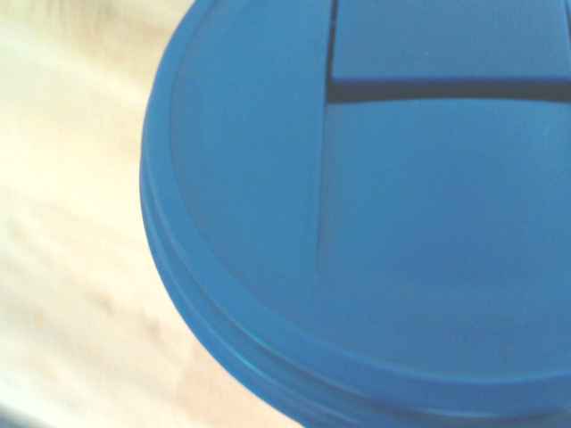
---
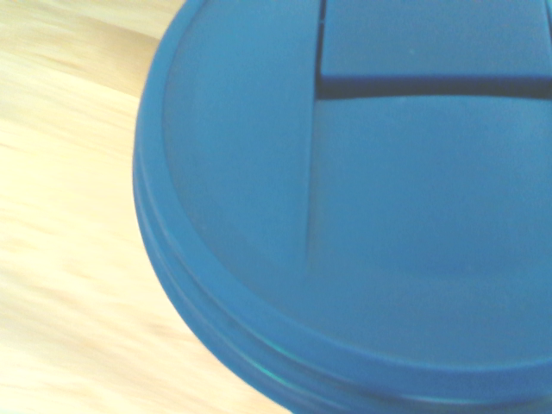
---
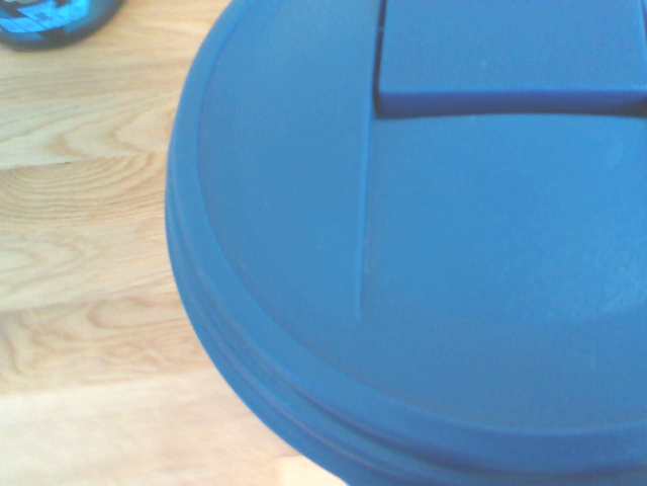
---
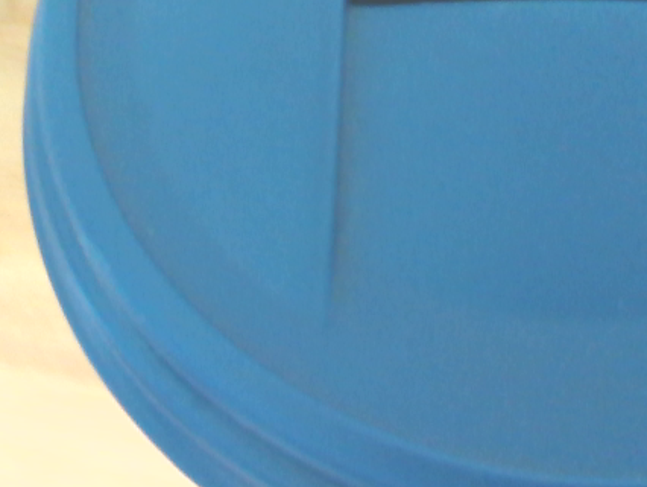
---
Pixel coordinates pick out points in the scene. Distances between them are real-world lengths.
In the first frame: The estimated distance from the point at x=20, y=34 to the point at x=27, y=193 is 13 centimeters.
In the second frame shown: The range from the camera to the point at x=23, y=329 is 38 centimeters.
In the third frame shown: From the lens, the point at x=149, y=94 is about 43 centimeters away.
